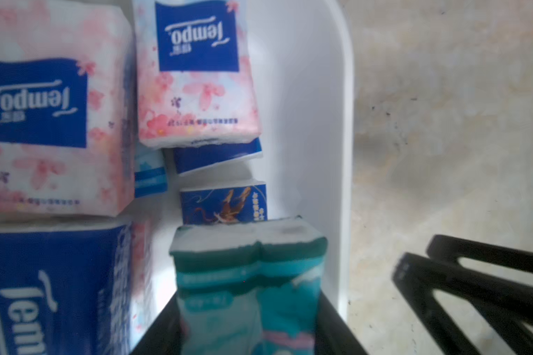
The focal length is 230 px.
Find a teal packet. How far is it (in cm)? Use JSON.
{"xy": [249, 269], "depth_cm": 6.7}
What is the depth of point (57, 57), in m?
0.09
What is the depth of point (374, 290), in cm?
20.4
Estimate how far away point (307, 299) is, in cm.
7.0
